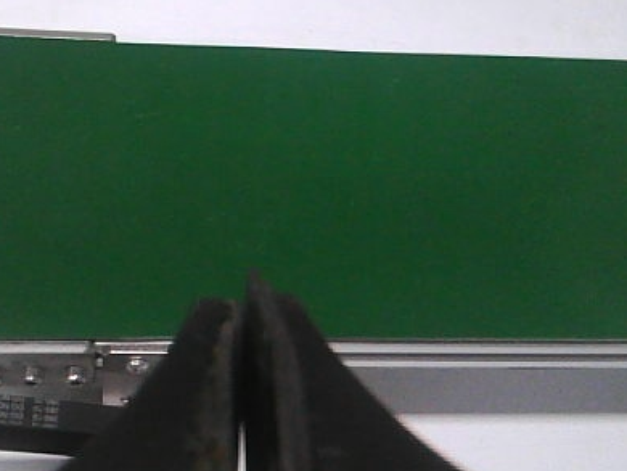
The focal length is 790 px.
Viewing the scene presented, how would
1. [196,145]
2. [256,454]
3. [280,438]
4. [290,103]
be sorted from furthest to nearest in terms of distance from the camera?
[290,103]
[196,145]
[256,454]
[280,438]

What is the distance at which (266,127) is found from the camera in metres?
0.344

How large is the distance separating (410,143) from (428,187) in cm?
2.4

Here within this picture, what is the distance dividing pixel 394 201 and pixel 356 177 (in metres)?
0.019

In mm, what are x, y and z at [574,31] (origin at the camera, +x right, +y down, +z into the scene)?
(167, -132, 521)

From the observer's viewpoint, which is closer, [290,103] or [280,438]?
[280,438]

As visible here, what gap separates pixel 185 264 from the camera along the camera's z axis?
300mm

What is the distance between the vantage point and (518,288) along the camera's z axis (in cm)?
32.2

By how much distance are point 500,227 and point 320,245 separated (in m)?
0.077

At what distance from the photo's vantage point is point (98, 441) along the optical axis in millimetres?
74

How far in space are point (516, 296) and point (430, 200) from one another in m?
0.052

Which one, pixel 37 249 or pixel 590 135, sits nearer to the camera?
pixel 37 249

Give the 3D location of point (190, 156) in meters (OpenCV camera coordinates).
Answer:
(-0.052, -0.033, 0.328)

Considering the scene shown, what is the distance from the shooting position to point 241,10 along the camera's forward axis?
1.576ft

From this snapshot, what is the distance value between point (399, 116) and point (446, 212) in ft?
0.176

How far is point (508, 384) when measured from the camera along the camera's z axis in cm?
34.4

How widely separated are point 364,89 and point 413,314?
0.378 ft

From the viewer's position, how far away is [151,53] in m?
0.356

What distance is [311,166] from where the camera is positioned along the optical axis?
0.337 m

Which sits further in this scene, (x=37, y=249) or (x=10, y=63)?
(x=10, y=63)

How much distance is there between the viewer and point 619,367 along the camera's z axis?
0.324 m

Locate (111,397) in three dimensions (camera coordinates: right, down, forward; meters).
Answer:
(-0.074, 0.060, 0.293)

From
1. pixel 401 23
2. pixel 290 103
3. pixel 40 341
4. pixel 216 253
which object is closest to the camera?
pixel 40 341
